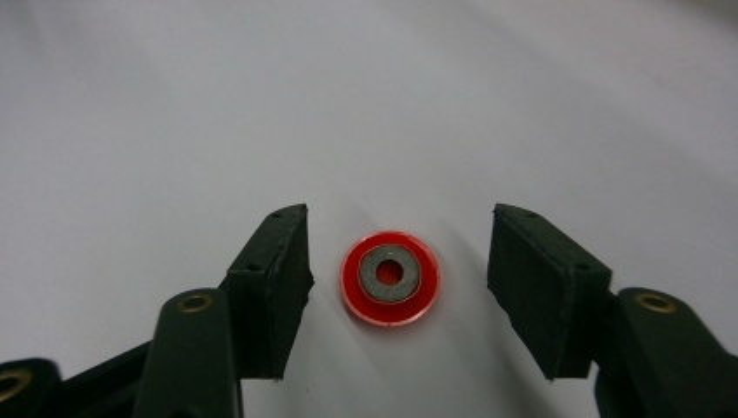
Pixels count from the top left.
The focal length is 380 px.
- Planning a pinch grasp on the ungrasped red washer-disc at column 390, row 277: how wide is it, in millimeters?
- 28mm
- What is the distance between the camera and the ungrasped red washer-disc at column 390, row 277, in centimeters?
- 11.3cm
